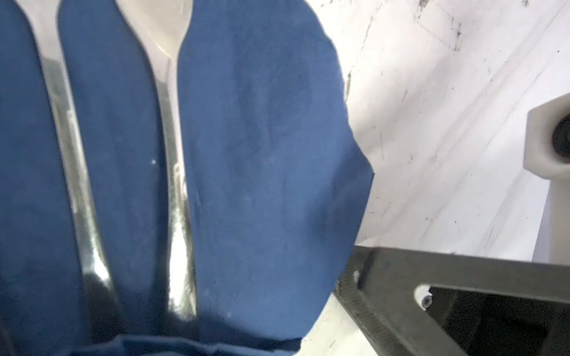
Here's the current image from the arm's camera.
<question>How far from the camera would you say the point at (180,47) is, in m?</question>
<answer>approximately 0.085 meters</answer>
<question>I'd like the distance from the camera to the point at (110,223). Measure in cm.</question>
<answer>approximately 7.6 centimeters</answer>
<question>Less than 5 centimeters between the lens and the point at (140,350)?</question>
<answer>nope</answer>
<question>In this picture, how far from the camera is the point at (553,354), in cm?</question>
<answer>approximately 11.6 centimeters</answer>
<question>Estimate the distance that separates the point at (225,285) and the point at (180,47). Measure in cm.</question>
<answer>approximately 7.0 centimeters</answer>
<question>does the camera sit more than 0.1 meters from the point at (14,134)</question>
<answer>nope</answer>
